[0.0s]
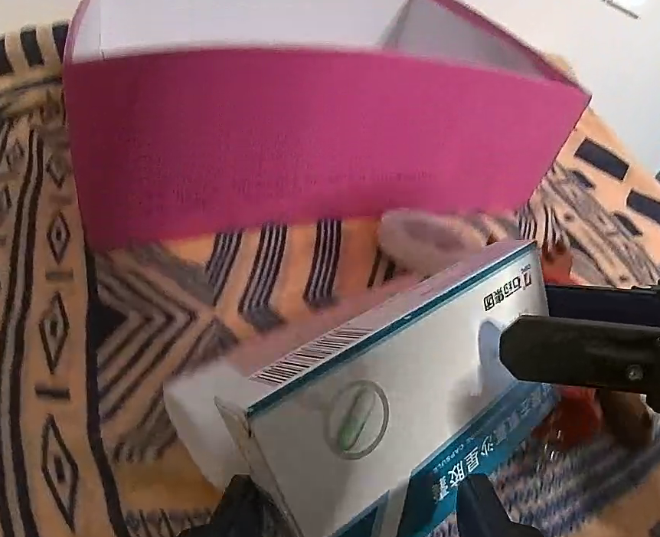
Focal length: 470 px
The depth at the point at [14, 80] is 13.0 in.
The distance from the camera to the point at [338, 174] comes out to 9.7 in.
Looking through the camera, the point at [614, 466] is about 7.1 in away.
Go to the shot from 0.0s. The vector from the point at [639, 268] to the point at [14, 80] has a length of 21.6 in.
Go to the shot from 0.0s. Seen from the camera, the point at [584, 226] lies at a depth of 13.3 in.
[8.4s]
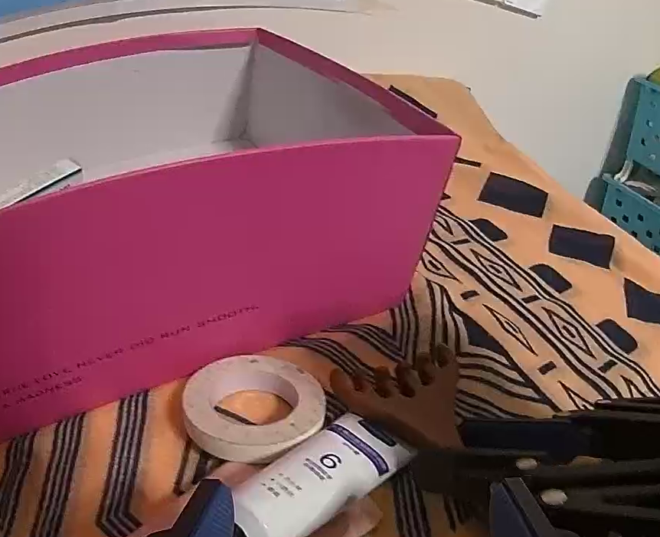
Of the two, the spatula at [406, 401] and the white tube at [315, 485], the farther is the spatula.
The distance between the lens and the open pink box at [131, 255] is 6.1 in.
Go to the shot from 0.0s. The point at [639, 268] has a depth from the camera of 12.4 in.
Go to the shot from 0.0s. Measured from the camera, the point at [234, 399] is 3.9 in away.
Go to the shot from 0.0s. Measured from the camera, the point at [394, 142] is 9.6 in away.
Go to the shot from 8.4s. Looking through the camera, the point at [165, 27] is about 13.9 in away.
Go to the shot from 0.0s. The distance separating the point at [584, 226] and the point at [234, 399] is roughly 13.1 in.
